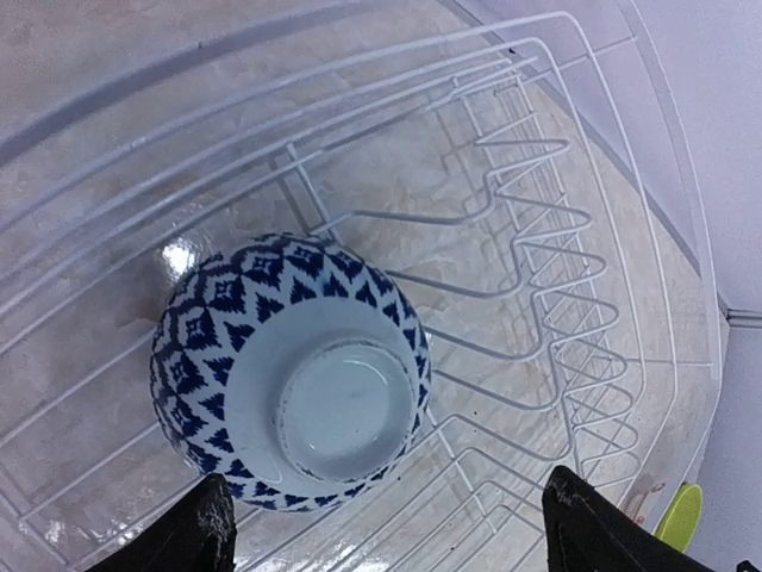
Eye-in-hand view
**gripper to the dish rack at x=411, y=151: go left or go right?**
right

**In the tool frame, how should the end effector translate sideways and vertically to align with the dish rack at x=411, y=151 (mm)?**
right 17 mm and up 54 mm

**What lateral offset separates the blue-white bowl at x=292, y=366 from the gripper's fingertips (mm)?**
left 27 mm

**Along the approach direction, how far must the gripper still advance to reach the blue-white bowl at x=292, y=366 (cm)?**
3.5 cm

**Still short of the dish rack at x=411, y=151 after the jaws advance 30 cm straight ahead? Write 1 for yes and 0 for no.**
0

